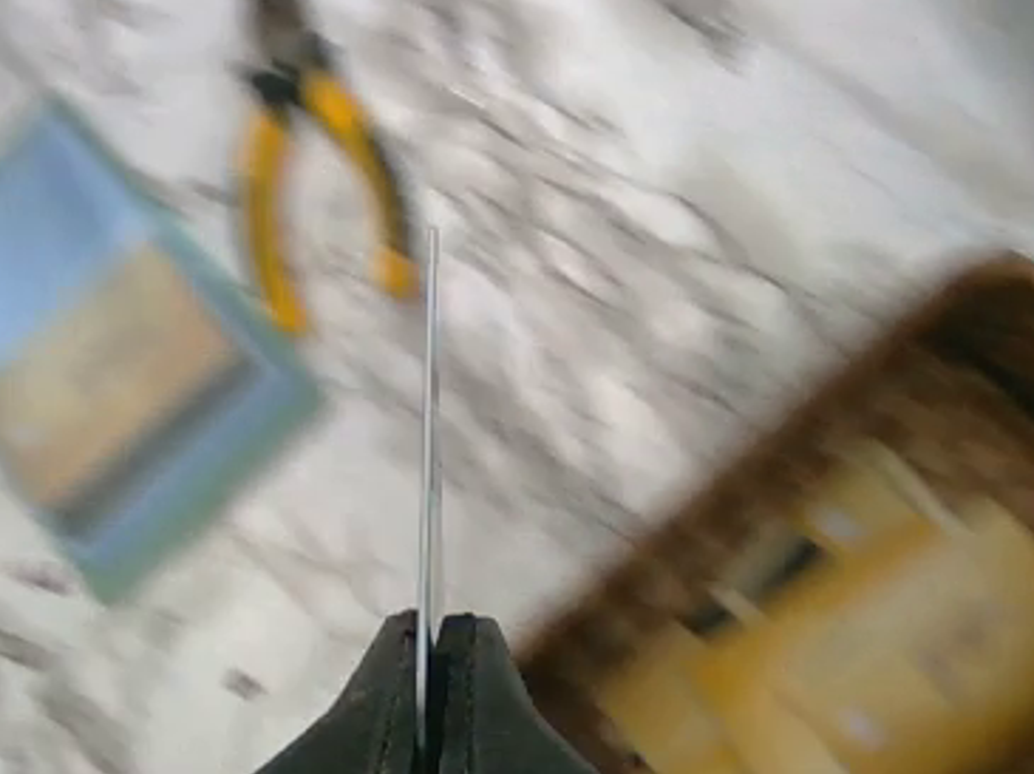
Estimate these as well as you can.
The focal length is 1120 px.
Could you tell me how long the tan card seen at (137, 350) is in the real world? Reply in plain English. I'd put the tan card seen at (137, 350) at 3.5 in.
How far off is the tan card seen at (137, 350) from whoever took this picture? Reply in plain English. The camera is 15.2 in from the tan card seen at (137, 350).
